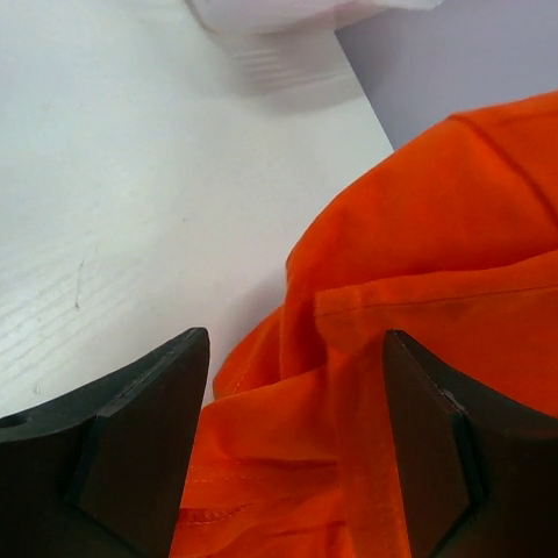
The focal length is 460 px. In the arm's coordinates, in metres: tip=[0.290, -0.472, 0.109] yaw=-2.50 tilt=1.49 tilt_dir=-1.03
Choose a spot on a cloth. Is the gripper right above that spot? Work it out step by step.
Cloth: at (517, 238)
Spot straight below the gripper: (293, 338)
Error right in the image ≈ 0.016 m
Error up in the image ≈ 0.016 m
Image right, in the arm's axes = (cos(yaw), sin(yaw)) = (cos(-2.50), sin(-2.50)) = (-0.801, -0.598)
Image up, in the arm's axes = (-sin(yaw), cos(yaw)) = (0.598, -0.801)
Move = error right × image right + error up × image up = 0.016 × (-0.801, -0.598) + 0.016 × (0.598, -0.801) = (-0.003, -0.022) m
Goal = tip + move = (0.290, -0.472) + (-0.003, -0.022) = (0.287, -0.494) m
Length of the move = √((-0.003)² + (-0.022)²) = 0.022 m
Lined up (within 0.02 m)? 0.022 ≥ 0.02, so no
